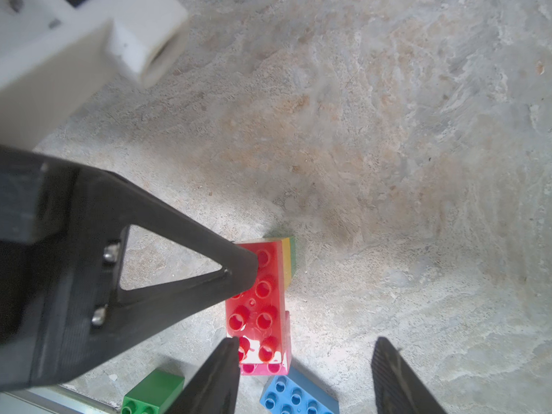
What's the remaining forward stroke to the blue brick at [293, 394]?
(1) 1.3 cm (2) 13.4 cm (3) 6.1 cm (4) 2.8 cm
3
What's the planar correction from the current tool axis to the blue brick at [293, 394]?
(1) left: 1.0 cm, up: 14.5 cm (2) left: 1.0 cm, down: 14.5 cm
2
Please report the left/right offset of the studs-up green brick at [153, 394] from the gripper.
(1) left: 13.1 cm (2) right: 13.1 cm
1
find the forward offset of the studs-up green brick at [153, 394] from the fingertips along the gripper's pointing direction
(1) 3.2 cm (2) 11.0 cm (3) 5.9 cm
3
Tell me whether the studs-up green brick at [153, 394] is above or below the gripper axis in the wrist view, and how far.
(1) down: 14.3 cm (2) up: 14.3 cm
1
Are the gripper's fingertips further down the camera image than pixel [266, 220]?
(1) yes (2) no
1
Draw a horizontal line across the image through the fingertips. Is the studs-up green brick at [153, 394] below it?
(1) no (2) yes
2
